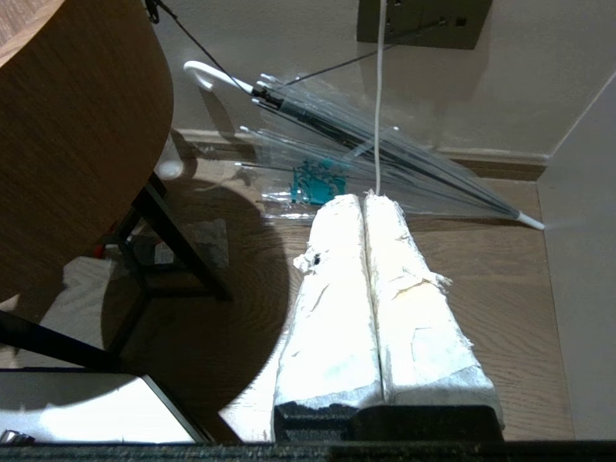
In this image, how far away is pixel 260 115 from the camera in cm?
76.2

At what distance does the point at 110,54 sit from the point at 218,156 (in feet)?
1.907

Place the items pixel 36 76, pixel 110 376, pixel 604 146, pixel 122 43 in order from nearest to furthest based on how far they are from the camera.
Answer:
pixel 36 76, pixel 122 43, pixel 110 376, pixel 604 146

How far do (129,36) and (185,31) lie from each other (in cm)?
32.8

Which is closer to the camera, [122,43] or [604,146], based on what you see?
[122,43]

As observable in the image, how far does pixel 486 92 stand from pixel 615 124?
0.189 meters

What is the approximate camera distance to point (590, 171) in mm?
620

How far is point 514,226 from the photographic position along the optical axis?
0.751m

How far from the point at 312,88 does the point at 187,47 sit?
20.4 centimetres

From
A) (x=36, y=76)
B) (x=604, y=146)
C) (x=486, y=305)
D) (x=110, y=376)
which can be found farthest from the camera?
(x=486, y=305)

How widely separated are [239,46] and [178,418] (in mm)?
520

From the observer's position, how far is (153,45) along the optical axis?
37.7cm

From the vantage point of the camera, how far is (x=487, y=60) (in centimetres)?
59.6

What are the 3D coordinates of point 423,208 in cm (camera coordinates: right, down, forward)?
(21.7, -4.1, 76.3)

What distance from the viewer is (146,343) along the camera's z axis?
75.0cm

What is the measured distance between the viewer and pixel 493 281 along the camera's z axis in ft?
2.360

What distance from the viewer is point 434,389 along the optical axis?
67 millimetres

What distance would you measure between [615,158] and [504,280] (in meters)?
0.264

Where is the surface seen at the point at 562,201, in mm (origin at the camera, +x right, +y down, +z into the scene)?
(446, -51, 696)

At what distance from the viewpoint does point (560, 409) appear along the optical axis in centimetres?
63.6

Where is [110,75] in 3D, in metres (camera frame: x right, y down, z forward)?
(-0.142, -0.112, 0.301)

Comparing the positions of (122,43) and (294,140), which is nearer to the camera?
(122,43)

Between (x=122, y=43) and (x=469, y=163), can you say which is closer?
(x=122, y=43)
